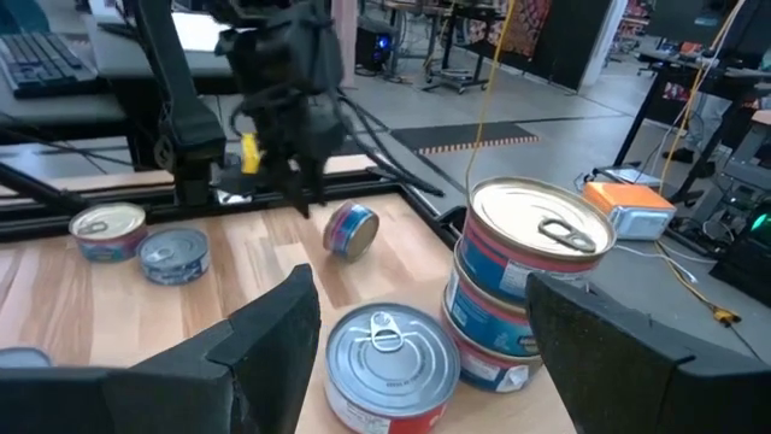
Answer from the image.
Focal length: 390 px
side-to-side offset of the blue-and-red-labelled round tin at [536, 230] from fingertips
In mm, please. Leave out the unit. Positive means right.
+71
Give the sideways, vertical and forward/back distances from the fingertips to the blue-labelled tin at [490, 320]. In mm, please. Leave out the unit. Use signs: + is right and down and forward.
(+49, +83, +101)
Given the gripper's current pointing direction, how far ahead of the fingertips is the blue-and-red-labelled round tin at [536, 230] (mm)? Leave out the unit.
106
